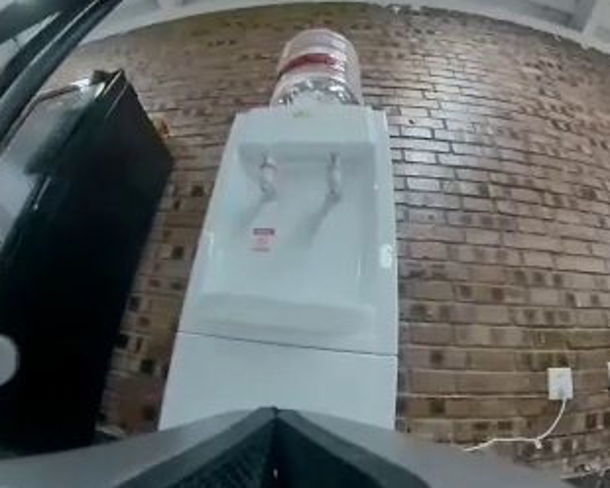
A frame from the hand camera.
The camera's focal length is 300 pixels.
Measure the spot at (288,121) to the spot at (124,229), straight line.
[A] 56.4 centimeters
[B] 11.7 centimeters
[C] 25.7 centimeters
A
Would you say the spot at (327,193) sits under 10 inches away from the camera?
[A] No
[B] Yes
A
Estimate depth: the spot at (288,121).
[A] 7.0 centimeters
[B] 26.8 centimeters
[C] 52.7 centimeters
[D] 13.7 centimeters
C
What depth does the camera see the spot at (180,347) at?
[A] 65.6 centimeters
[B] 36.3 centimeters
B
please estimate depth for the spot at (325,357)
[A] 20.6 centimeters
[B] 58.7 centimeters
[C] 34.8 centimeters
C
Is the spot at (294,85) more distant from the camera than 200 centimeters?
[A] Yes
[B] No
B
